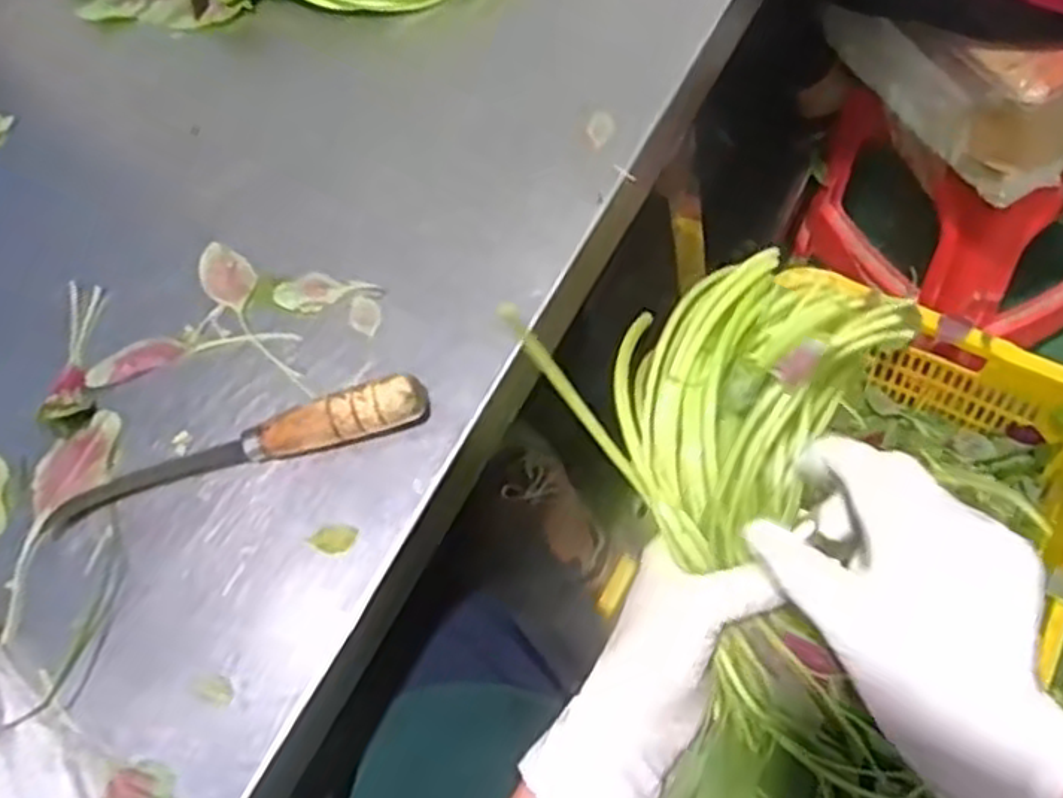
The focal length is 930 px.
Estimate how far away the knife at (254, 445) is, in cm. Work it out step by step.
Edges: (52, 512), (430, 399)
True size across the line of sight ≈ 21.0 cm
Size in the image = √((430 - 52)² + (512 - 399)²) = 395 px
Distance = focal length · true size / size in the image = 930 · 21.0 / 395 = 49.4 cm
